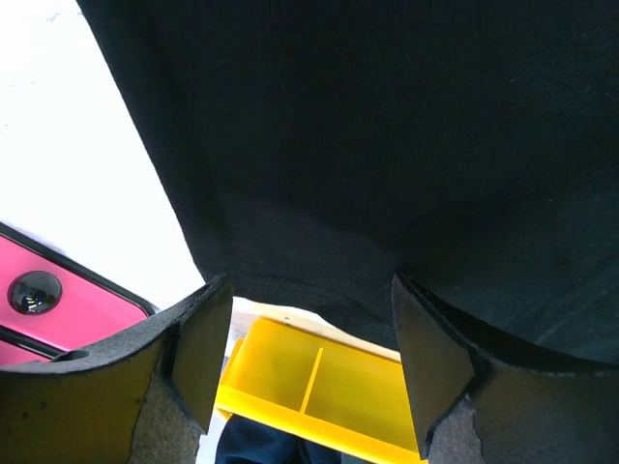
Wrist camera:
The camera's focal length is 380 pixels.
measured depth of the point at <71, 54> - 11.2 cm
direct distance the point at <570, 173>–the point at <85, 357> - 11.3 cm
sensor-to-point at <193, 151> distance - 12.7 cm
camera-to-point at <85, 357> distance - 7.0 cm
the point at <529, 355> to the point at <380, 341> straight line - 12.9 cm
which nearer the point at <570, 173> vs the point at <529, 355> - the point at <529, 355>
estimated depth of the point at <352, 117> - 9.9 cm
